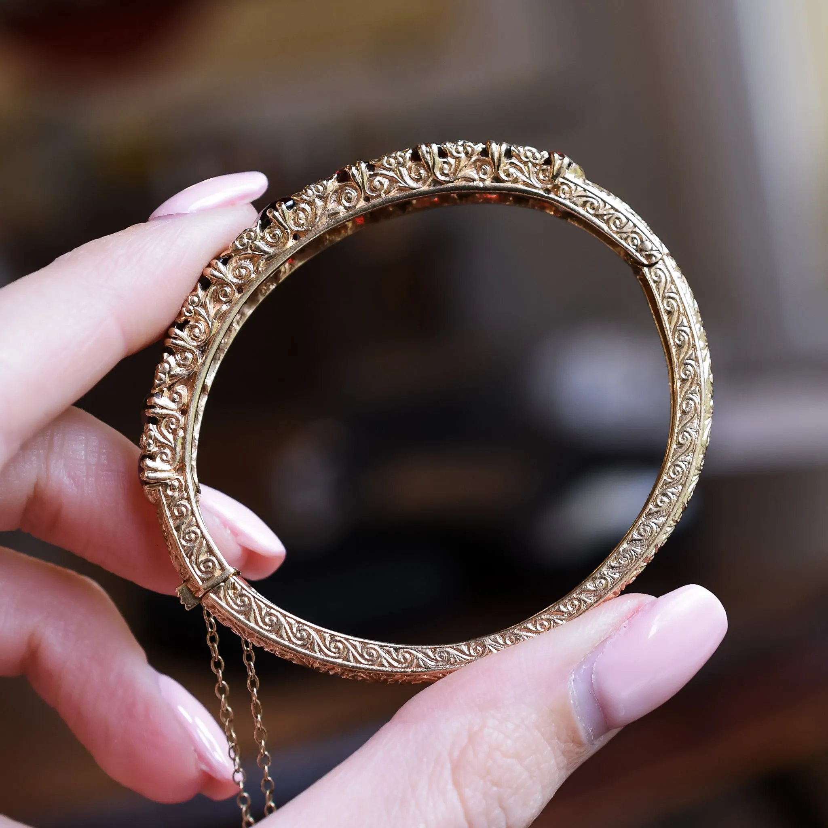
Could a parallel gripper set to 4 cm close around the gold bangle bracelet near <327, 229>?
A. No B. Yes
A
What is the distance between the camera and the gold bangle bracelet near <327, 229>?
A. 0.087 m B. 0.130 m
B
